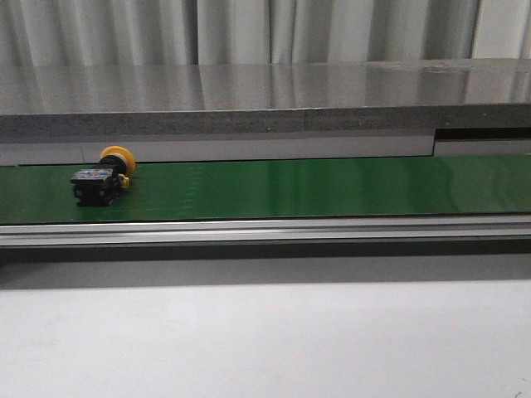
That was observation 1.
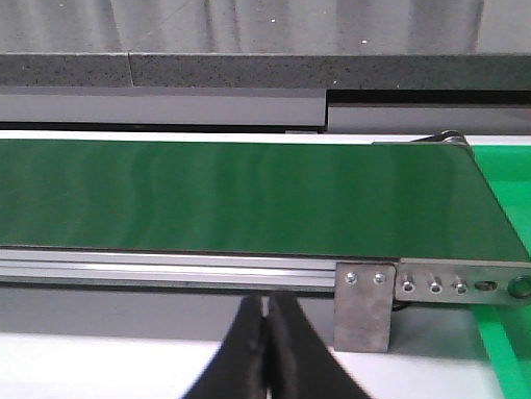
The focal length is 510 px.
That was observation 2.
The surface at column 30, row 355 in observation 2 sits 33 centimeters from the camera.
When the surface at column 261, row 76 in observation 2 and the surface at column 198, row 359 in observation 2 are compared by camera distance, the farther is the surface at column 261, row 76 in observation 2.
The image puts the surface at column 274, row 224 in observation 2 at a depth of 32 centimeters.
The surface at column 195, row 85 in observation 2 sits 58 centimeters from the camera.
